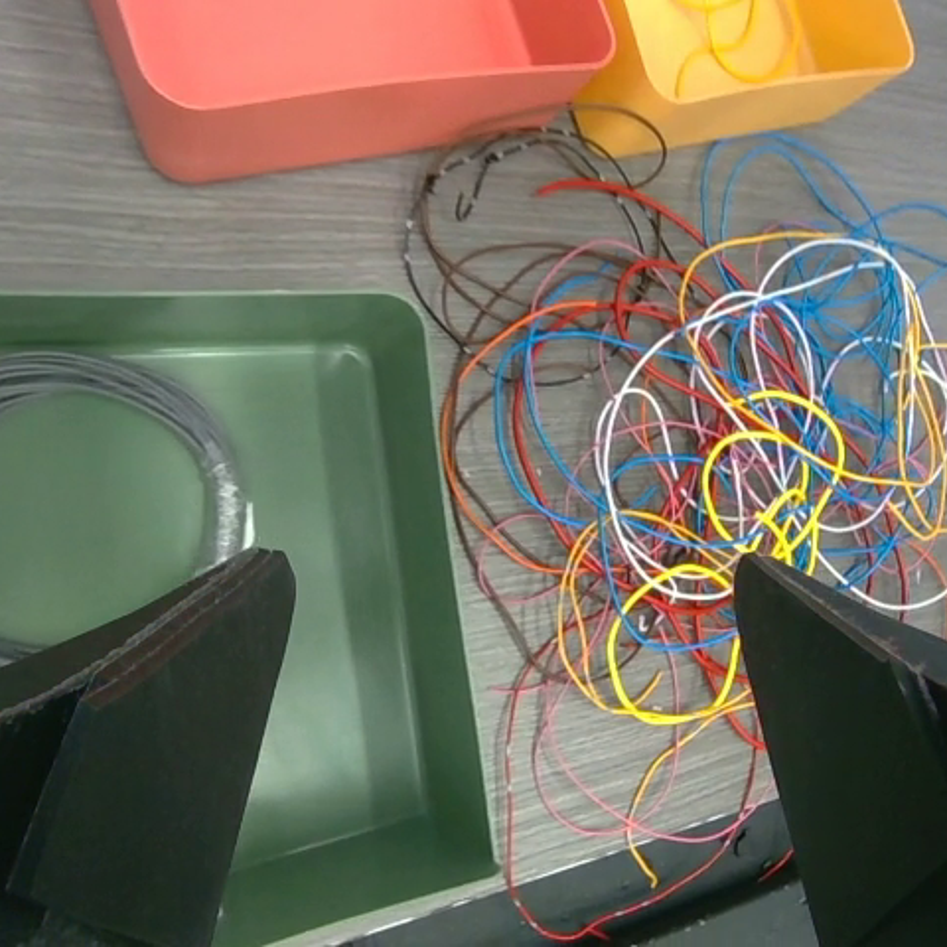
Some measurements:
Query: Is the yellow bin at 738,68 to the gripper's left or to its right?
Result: right
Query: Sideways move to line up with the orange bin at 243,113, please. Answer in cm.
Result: left by 8.8cm
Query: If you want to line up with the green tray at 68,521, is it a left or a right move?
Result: left
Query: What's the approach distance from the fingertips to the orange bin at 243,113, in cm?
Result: approx. 17.0cm
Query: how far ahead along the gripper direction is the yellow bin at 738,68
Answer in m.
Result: approx. 0.361m
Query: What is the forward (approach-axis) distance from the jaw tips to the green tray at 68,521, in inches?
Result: approx. 3.0in
